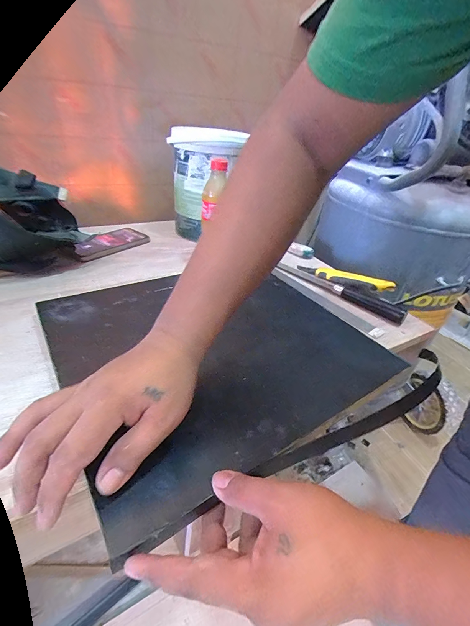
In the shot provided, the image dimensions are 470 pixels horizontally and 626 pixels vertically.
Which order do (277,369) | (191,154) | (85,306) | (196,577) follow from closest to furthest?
(196,577), (277,369), (85,306), (191,154)

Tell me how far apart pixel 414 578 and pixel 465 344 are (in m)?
1.549

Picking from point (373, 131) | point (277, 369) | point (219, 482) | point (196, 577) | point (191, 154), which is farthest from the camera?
point (191, 154)

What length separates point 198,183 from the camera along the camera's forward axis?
62.8 centimetres

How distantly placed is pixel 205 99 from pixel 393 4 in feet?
2.161

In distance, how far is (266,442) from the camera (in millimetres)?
281

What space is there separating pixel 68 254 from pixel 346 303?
0.493 metres

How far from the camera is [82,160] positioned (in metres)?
0.752

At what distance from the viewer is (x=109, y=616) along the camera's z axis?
1.837 ft

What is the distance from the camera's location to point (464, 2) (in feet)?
0.593

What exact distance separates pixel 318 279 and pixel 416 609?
0.502 meters

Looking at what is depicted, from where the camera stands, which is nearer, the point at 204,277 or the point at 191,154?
the point at 204,277

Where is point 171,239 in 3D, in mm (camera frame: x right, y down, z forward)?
(-147, -169, 704)

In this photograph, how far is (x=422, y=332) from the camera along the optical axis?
0.493 meters

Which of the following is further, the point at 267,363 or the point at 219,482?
the point at 267,363

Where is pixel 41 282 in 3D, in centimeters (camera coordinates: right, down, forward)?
(-31.5, -4.9, 49.9)

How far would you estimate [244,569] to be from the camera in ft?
0.602

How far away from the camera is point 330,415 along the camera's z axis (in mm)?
317

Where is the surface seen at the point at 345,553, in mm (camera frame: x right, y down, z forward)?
(64, 139, 177)

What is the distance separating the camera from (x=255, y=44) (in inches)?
28.35

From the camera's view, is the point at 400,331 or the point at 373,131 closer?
the point at 373,131

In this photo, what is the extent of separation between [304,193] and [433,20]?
0.445 feet

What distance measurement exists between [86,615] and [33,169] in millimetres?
929
